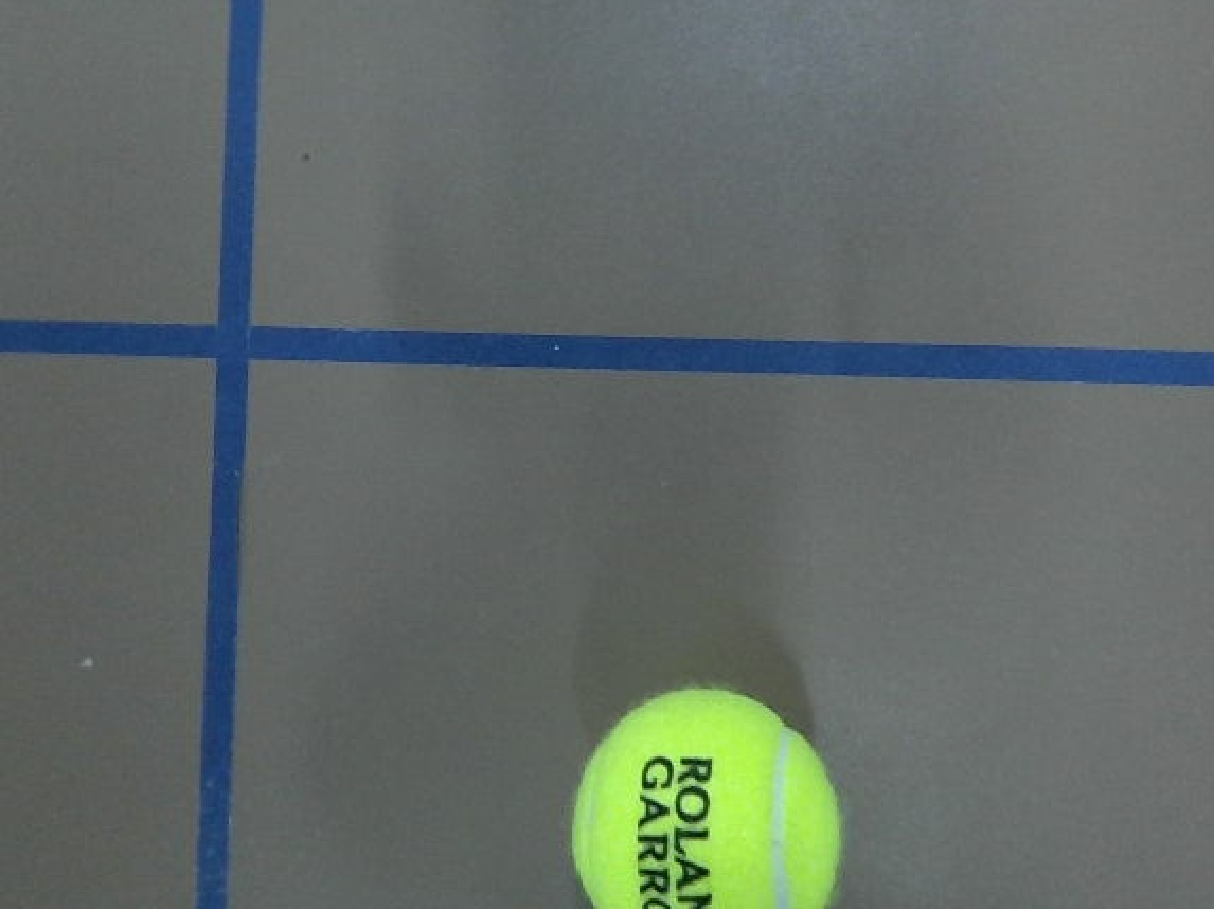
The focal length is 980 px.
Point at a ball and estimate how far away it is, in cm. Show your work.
Location: (704, 804)
Edge pixels: (577, 798), (835, 798)
Span in pixels = 835 - 577 = 258 px
True span ≈ 6.3 cm
Depth = focal length × true span / span in pixels = 980 × 6.3 / 258 = 23.9 cm
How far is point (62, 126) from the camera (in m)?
0.290
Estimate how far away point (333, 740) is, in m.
0.284
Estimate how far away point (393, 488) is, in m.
0.285
